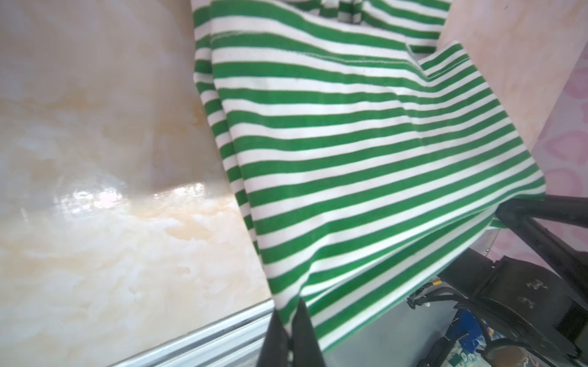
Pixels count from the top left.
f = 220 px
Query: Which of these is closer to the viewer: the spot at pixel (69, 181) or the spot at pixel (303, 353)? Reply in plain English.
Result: The spot at pixel (303, 353) is nearer the lens.
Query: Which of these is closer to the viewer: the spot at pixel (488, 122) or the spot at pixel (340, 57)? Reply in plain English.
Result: The spot at pixel (340, 57) is nearer the lens.
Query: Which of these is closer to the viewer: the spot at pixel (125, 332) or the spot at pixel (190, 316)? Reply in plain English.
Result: The spot at pixel (125, 332) is nearer the lens.
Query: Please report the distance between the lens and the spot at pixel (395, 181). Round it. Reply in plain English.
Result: The depth is 12 cm.
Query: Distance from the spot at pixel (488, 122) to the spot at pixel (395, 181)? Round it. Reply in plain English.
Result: My estimate is 9 cm.
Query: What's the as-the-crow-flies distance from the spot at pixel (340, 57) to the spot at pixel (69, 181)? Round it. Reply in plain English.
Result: Around 15 cm, point to point.
